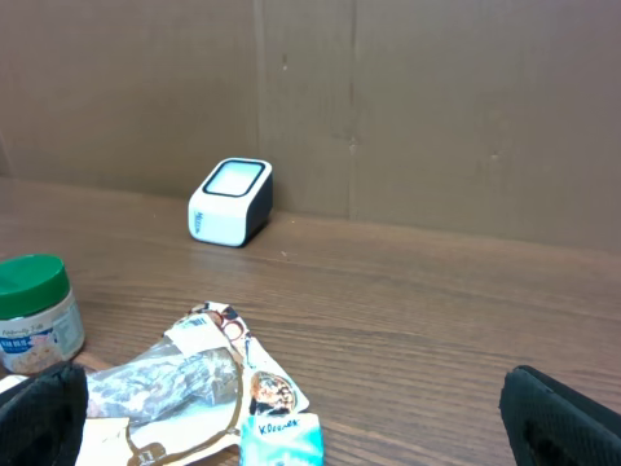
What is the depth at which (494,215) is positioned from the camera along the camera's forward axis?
1.929 feet

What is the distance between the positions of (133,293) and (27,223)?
319 mm

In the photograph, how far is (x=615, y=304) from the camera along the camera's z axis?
1.465 ft

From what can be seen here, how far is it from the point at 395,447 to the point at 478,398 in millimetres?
86

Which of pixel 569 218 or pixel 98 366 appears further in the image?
pixel 569 218

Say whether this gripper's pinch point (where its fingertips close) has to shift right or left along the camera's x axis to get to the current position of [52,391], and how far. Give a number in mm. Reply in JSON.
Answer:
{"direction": "left", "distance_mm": 48}

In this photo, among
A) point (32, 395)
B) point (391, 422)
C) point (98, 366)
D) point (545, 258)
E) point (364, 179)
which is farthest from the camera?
point (364, 179)

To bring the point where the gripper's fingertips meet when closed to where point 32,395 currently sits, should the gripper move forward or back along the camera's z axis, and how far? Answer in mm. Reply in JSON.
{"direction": "back", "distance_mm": 21}

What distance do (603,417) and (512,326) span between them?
1.249 feet

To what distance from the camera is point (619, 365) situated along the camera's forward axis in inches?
14.36

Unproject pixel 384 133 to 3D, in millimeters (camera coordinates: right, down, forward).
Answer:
(104, -139, 590)

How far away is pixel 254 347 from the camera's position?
353 mm

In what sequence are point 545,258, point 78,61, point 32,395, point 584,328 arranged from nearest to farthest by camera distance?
point 32,395, point 584,328, point 545,258, point 78,61

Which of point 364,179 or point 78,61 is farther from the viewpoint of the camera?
point 78,61

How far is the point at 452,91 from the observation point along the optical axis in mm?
540

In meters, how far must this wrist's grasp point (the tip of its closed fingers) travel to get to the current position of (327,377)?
0.273

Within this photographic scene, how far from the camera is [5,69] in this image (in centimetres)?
77.6

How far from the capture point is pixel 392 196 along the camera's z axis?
625 mm

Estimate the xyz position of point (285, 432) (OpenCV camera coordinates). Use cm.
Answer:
(-1.6, 12.9, 27.1)

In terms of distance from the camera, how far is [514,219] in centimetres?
58.2

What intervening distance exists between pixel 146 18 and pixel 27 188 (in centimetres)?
42.0

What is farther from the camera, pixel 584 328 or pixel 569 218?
pixel 569 218

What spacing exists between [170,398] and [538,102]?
0.518 metres

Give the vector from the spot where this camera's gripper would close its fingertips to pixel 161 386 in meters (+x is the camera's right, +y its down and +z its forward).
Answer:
(-0.109, 0.079, 0.214)

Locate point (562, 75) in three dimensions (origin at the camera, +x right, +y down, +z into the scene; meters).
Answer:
(0.297, -0.185, 0.495)

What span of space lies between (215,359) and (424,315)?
22.0 cm

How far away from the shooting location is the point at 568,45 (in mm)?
481
